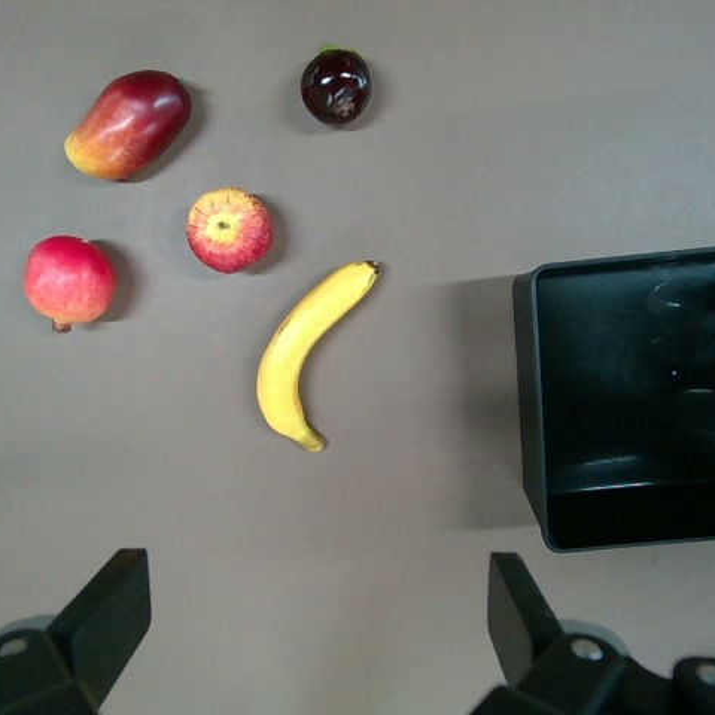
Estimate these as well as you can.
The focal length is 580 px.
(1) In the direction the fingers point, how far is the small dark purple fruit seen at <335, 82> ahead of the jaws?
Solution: Approx. 33.9cm
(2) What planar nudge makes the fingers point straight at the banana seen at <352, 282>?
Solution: 0.7cm right, then 10.4cm up
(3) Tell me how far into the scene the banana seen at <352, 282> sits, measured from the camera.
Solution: Approx. 52.2cm
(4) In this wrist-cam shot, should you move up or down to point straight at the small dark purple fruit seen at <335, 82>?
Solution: Up
